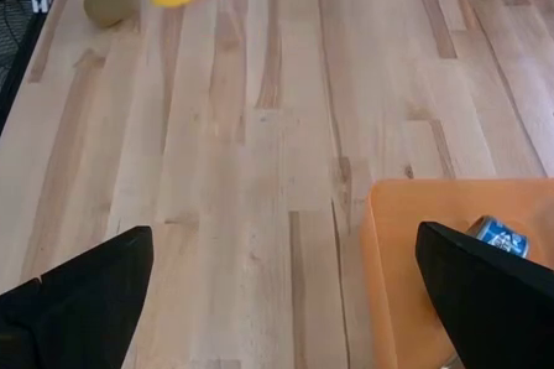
Compared with the jaws, the orange tray at (x=543, y=206) is off to the right.
Ignoring sideways offset, the orange tray at (x=543, y=206) is ahead of the fingertips along the gripper's axis by 24 cm.
